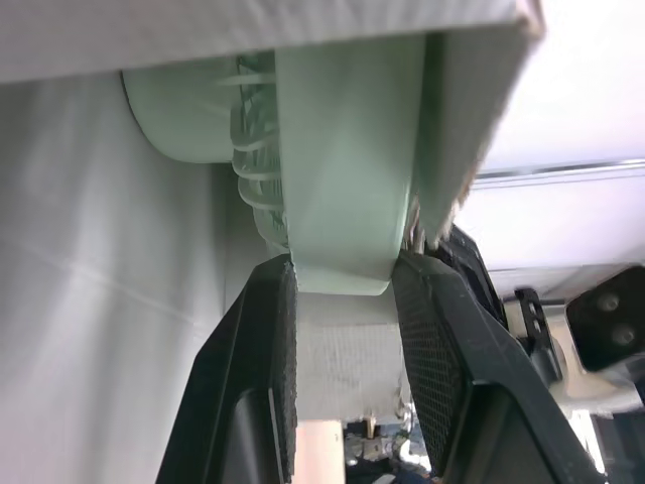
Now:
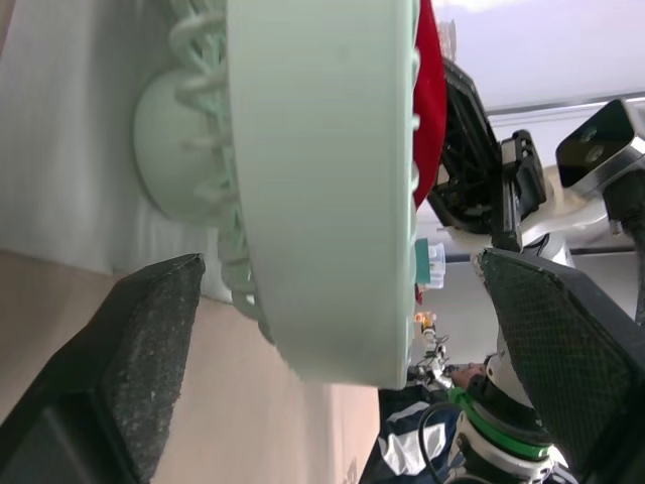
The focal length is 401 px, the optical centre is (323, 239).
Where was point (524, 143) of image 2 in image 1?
[533, 308]
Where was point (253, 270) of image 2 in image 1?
moved
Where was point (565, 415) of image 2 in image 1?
on the gripper
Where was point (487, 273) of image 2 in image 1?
on the gripper
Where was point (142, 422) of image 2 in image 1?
on the gripper
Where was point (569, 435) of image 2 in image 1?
on the gripper
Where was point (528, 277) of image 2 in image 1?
on the gripper
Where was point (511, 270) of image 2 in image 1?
on the gripper
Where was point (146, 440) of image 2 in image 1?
on the gripper
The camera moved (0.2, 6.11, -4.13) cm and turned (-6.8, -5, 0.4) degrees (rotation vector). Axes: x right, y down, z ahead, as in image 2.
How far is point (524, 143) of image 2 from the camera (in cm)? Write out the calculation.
Match in image 1: (533, 308)
Lens distortion: small
Corrected for the turn = (533, 308) rotated by (6.8, 5, -0.4) degrees = (577, 260)
Parallax in y = 260 - 143 = 117 px
Pixels from centre = 260 - 239 = 21 px
Depth = (focal length * move down - pixels from centre * move ahead) / parallax = (401 * 6.11 - 21 * (-4.13)) / 117 = (2450.11 - (-86.73)) / 117 = 2536.84 / 117 = 21.7 cm
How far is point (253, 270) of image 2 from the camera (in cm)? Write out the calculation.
Match in image 1: it moved, so can't triangulate
Depth by eye: about 7.3 cm
